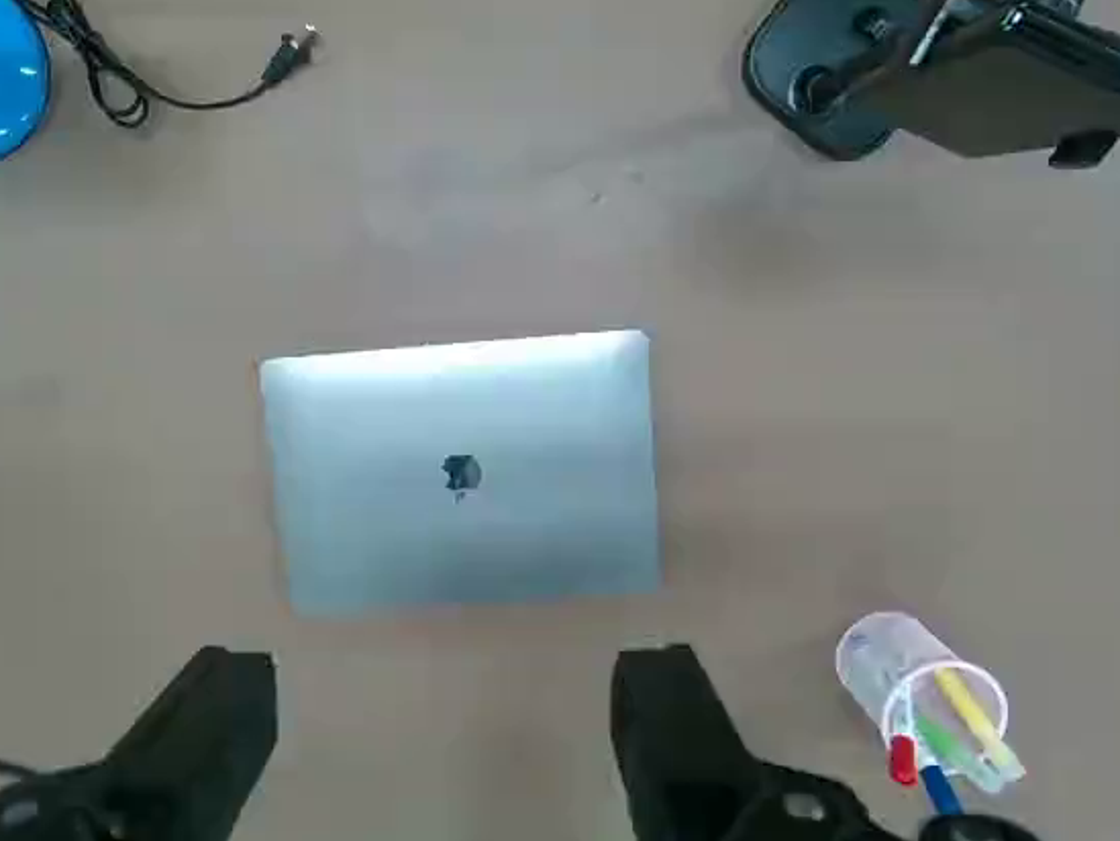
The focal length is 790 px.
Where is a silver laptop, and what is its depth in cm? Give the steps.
Position in the image: (478, 472)
Edges: (277, 490), (653, 459)
Apparent span = √((653 − 277)² + (490 − 459)²) = 377 px
Real span ≈ 30.2 cm
Depth = focal length × real span / apparent span = 790 × 30.2 / 377 = 63.3 cm
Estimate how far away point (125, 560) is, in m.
0.654
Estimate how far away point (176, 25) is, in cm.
58.9
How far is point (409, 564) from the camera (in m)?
0.645
